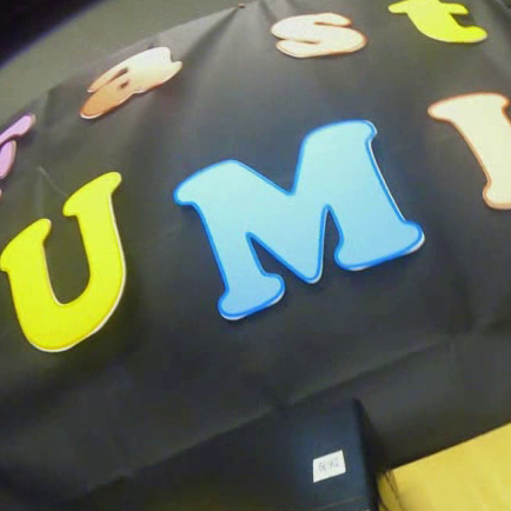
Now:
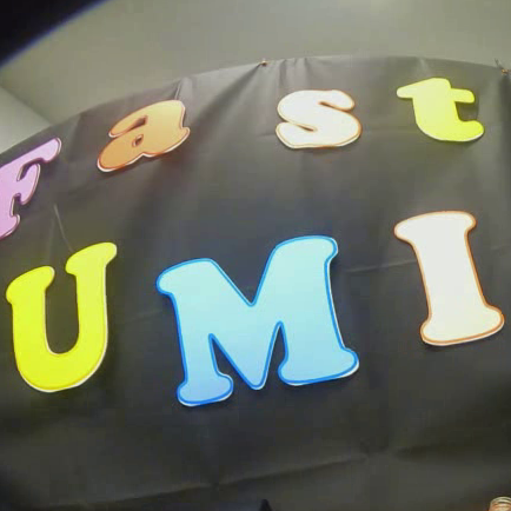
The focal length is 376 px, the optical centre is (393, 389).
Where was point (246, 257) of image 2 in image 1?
[274, 152]
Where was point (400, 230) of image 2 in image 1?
[434, 111]
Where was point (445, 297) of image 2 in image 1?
[499, 163]
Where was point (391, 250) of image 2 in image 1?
[429, 130]
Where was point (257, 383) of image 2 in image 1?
[312, 275]
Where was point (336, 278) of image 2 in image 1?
[380, 156]
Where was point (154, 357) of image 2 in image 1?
[184, 275]
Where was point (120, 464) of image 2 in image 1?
[164, 408]
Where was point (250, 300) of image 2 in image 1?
[287, 190]
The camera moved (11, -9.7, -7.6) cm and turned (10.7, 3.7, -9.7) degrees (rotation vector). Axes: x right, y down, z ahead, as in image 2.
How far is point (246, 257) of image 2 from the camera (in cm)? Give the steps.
Same point in image 1: (274, 152)
Lens distortion: too large to triangulate
Depth by eye ≈ 61.1 cm
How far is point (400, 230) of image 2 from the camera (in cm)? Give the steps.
Same point in image 1: (434, 111)
Lens distortion: too large to triangulate
Depth by eye ≈ 66.4 cm
